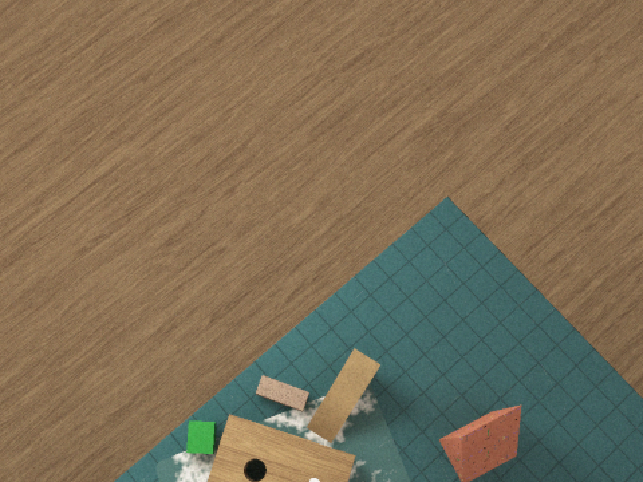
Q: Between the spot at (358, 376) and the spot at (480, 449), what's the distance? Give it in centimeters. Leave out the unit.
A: 20
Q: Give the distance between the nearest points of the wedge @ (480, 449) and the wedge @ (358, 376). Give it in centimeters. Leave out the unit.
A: 14
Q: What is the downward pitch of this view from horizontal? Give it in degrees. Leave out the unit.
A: 74
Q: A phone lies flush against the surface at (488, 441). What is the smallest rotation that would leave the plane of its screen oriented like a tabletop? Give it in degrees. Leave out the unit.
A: 65
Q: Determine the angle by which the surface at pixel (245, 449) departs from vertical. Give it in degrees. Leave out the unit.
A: 90
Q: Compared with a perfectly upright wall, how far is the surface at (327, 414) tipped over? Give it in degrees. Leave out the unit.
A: 50
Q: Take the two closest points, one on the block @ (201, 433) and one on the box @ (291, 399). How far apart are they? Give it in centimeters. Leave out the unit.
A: 7
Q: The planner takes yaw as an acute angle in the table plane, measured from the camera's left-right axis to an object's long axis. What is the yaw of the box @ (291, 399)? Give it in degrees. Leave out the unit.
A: 19
